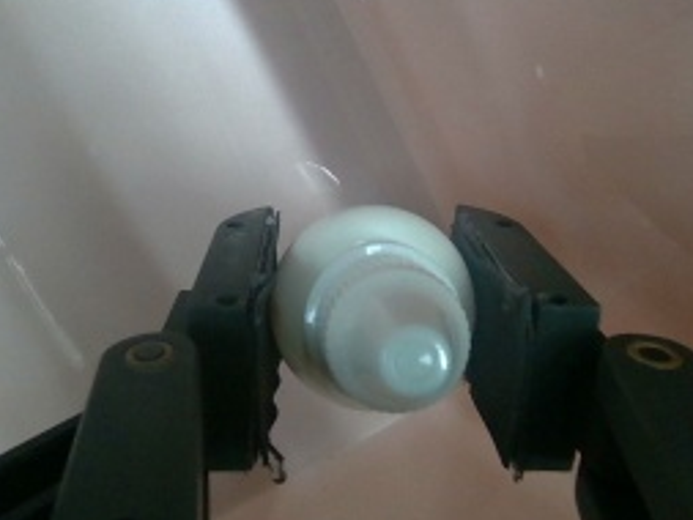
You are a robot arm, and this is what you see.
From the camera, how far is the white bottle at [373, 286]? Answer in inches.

I'd say 3.1 in.

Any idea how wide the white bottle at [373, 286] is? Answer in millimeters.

I'd put it at 28 mm.

